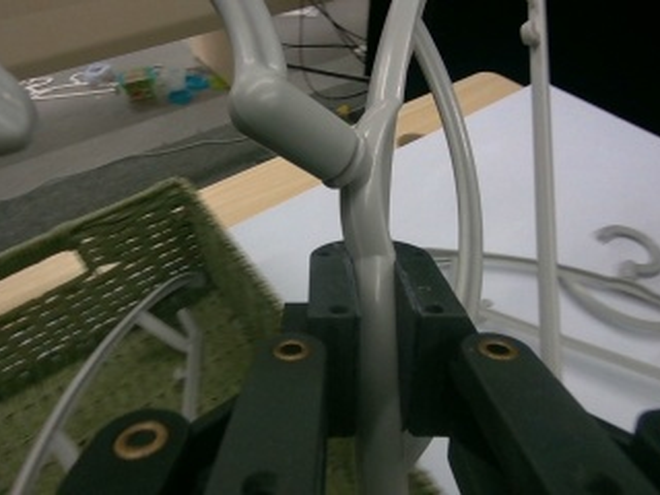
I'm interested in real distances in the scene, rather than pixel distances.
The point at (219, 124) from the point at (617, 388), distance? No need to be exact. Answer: 70 in
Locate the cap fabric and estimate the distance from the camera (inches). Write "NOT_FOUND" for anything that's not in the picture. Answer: NOT_FOUND
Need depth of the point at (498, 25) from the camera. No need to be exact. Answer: 51 in
